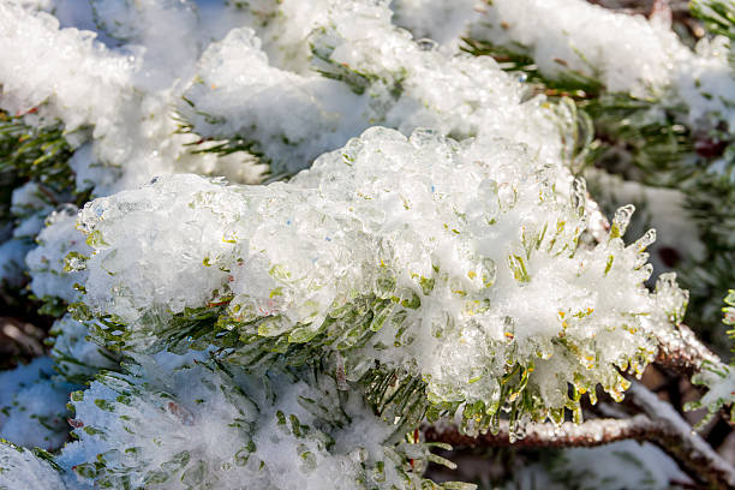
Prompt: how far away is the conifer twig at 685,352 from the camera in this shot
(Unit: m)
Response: 0.35 m.

